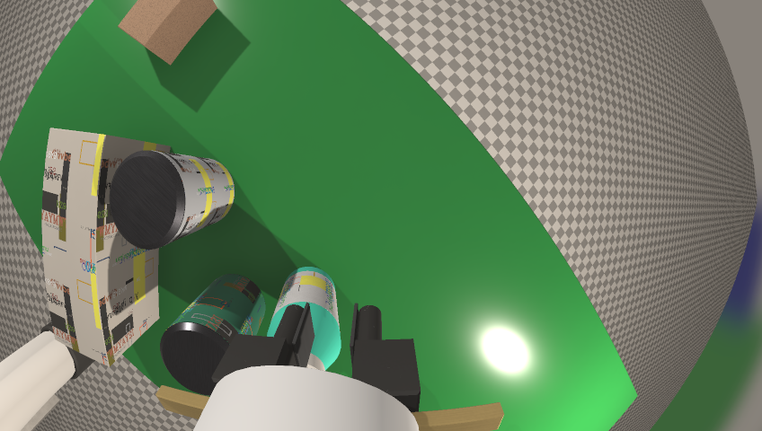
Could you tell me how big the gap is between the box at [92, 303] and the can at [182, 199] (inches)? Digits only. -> 0.7
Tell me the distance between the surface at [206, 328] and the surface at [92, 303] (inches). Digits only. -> 4.5
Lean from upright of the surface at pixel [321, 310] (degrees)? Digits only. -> 1
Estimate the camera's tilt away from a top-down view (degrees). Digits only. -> 12
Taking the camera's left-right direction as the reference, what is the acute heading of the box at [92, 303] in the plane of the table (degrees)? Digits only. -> 78
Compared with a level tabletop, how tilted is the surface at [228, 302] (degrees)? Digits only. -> 90
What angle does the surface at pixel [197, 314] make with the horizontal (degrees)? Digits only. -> 90
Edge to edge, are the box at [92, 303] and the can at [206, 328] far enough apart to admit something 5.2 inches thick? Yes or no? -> No
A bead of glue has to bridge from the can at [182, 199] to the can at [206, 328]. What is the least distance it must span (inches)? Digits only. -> 2.1
